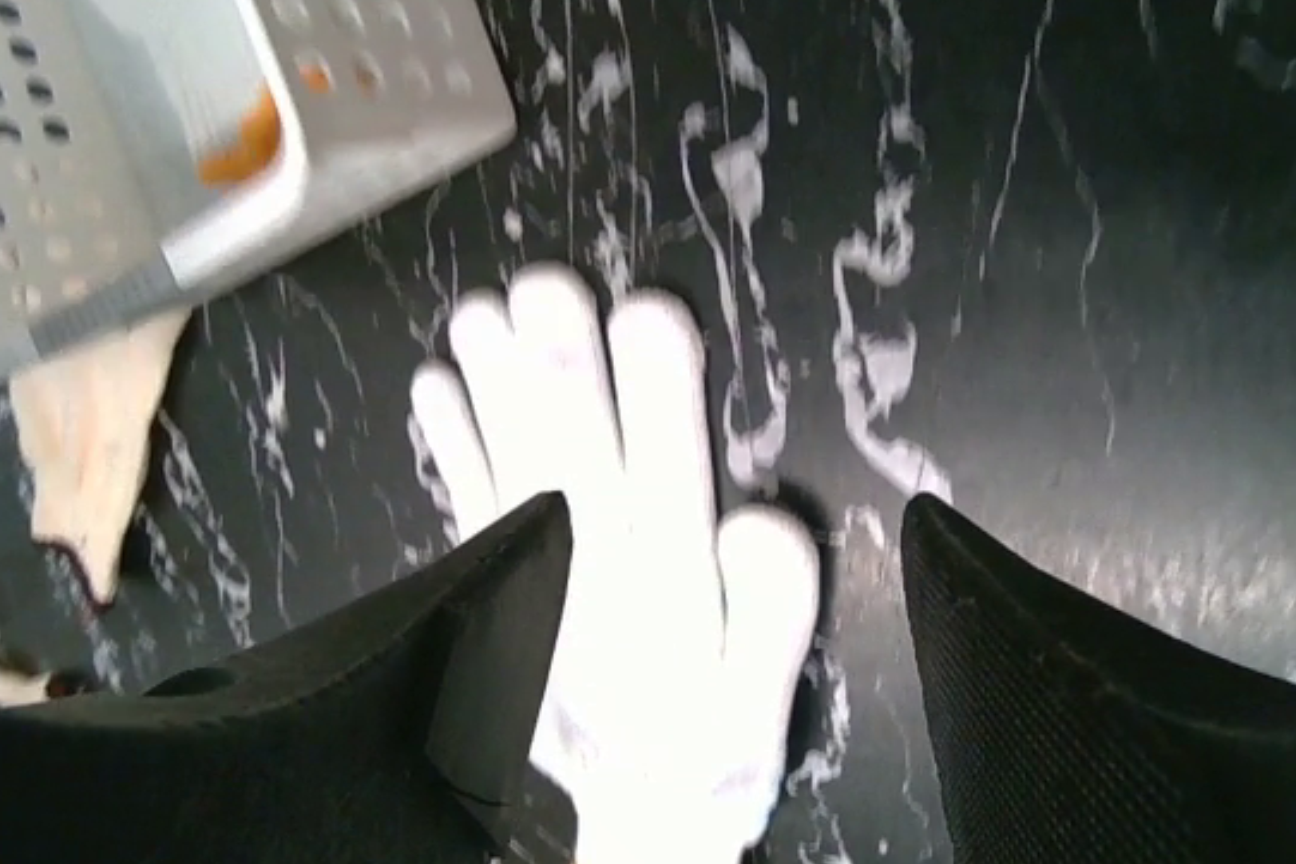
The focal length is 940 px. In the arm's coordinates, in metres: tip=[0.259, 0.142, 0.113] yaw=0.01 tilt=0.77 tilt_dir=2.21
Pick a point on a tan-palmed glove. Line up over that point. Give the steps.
Tan-palmed glove: pixel (94, 443)
Where the gripper would land: (939, 377)
Gap right in the image ≈ -0.388 m
Gap up in the image ≈ -0.081 m
Image right, in the arm's axes = (cos(yaw), sin(yaw)) = (cos(0.01), sin(0.01)) = (1.000, 0.010)
Image up, in the arm's axes = (-sin(yaw), cos(yaw)) = (-0.010, 1.000)
Move = gap right × image right + gap up × image up = -0.388 × (1.000, 0.010) + (-0.081) × (-0.010, 1.000) = (-0.387, -0.085) m
Goal = tip + move = (0.259, 0.142) + (-0.387, -0.085) = (-0.128, 0.057) m
Distance to move = √((-0.387)² + (-0.085)²) = 0.396 m
Lined up before moving (within 0.02 m)? 0.396 ≥ 0.02, so no
